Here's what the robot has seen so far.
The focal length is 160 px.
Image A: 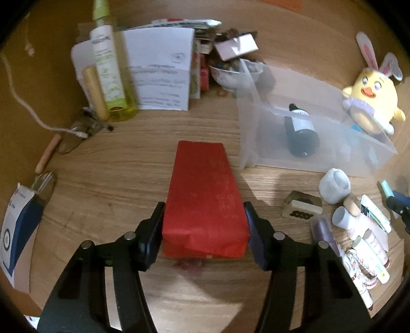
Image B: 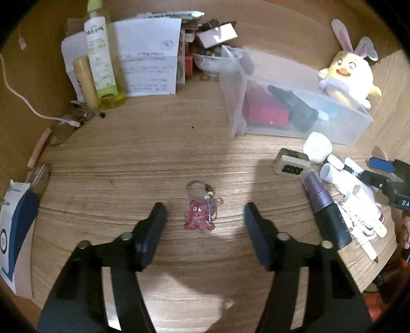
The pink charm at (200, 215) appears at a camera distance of twelve centimetres.
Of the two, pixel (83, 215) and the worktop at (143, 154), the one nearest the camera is pixel (83, 215).
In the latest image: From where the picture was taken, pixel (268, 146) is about eighteen centimetres away.
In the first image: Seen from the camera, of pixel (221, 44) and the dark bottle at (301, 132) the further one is pixel (221, 44).
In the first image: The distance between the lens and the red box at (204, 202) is ten centimetres.
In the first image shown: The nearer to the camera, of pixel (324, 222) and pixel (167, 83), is pixel (324, 222).
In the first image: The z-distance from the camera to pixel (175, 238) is eight centimetres.
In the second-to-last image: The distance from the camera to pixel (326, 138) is twelve centimetres.
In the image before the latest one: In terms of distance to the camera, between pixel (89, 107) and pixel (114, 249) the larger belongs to pixel (89, 107).
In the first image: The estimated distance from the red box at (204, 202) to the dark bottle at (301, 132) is ten centimetres.
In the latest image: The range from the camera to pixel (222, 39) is twenty-three centimetres.
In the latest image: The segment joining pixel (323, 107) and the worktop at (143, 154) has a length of twenty-two centimetres.
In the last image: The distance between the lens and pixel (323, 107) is fourteen centimetres.
